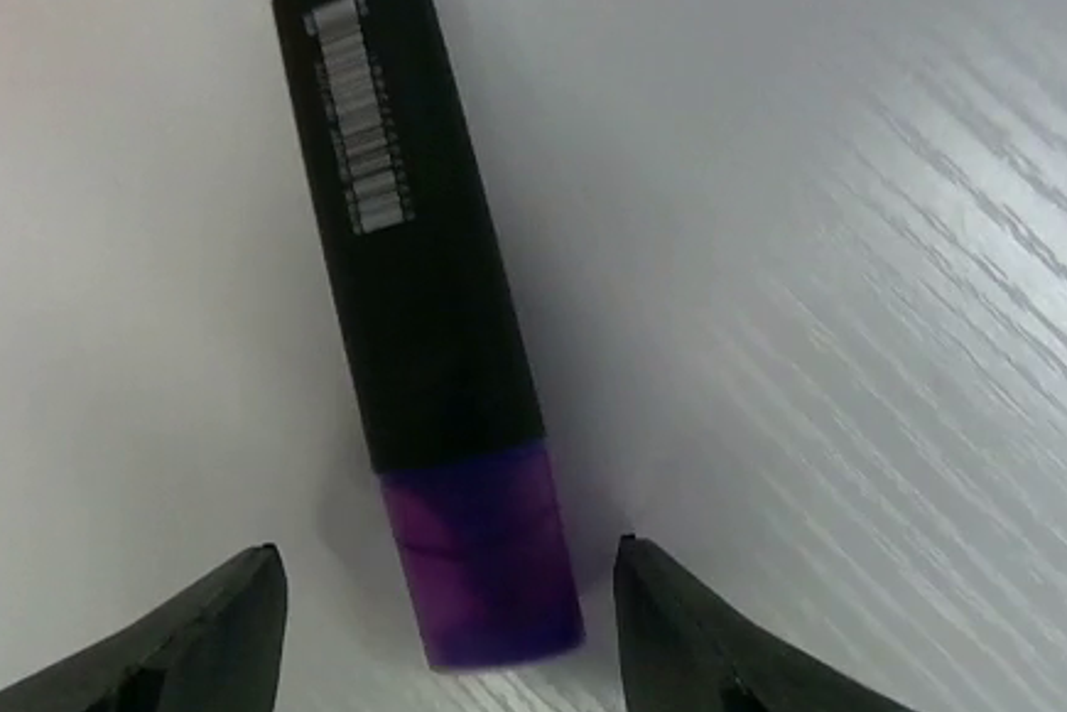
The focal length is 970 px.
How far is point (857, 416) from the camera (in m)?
0.14
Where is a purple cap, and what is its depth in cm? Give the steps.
Position in the image: (481, 558)
Edges: (463, 462), (505, 664)
Size in pixels = sqrt((505 - 463)^2 + (664 - 462)^2) = 206 px
Physical size: about 3.0 cm
Depth = focal length * physical size / size in pixels = 970 * 3.0 / 206 = 14.1 cm
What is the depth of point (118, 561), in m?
0.17
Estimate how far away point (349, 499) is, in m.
0.16
